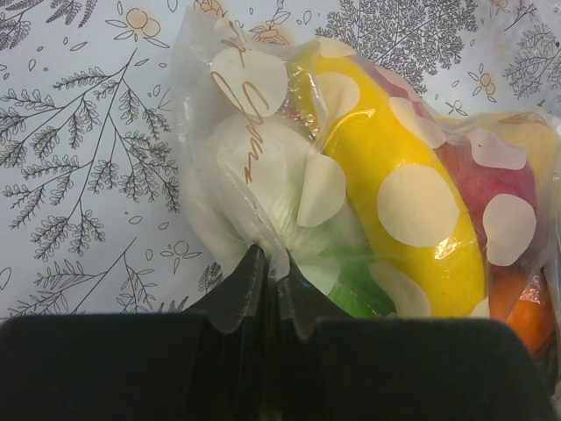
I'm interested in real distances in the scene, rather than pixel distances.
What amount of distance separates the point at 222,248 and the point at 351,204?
5.9 centimetres

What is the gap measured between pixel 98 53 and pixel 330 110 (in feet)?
0.414

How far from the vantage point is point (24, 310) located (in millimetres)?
176

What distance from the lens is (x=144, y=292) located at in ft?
0.630

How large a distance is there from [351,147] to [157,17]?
131mm

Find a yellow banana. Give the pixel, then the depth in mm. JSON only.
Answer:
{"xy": [394, 193], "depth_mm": 130}

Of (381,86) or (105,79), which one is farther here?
(105,79)

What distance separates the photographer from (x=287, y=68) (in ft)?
0.462

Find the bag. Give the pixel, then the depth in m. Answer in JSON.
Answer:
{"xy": [254, 158], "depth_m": 0.134}

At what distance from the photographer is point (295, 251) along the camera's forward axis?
14.5 centimetres

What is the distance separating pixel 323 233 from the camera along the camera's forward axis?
0.145 metres

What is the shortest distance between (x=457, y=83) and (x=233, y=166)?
197 millimetres

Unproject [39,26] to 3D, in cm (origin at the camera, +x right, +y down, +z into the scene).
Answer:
(-11.6, -9.2, 16.8)

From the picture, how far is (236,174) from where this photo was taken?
133 mm

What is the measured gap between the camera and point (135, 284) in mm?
191

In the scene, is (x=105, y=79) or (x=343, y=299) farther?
(x=105, y=79)

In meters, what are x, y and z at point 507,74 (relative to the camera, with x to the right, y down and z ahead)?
(0.176, -0.105, 0.255)

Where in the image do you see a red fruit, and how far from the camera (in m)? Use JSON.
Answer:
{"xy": [480, 180], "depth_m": 0.147}

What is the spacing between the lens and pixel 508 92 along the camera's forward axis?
25.7 centimetres
